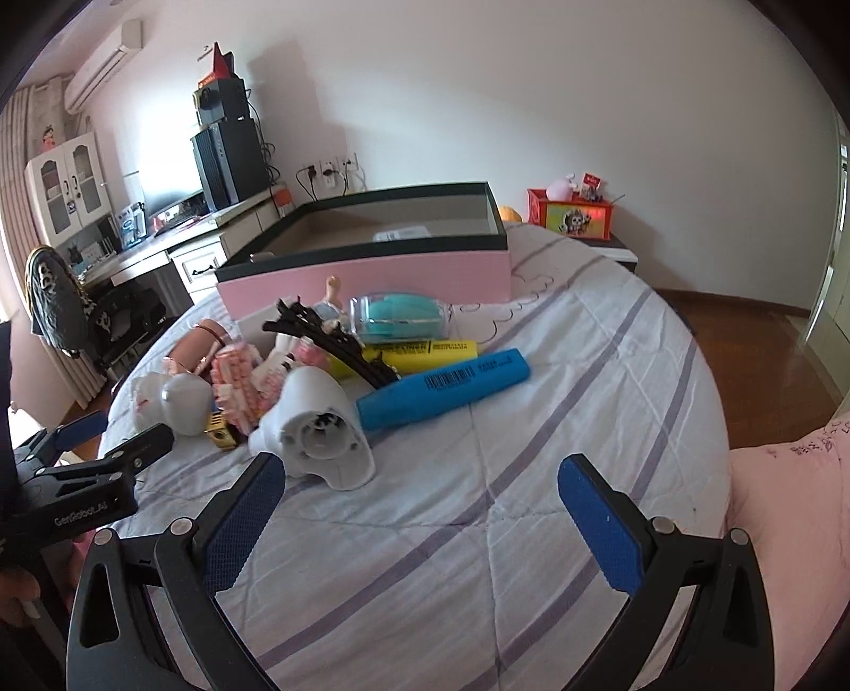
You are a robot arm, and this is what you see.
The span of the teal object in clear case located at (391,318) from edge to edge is three centimetres.
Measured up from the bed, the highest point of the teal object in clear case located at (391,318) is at three centimetres.
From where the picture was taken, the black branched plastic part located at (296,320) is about nineteen centimetres away.
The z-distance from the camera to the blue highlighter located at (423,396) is eighteen centimetres.
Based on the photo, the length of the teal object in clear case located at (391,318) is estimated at seven centimetres.
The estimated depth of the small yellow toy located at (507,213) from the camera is one hundred eight centimetres.
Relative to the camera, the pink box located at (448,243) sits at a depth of twenty-four centimetres.
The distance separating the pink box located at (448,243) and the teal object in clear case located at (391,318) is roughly eight centimetres.
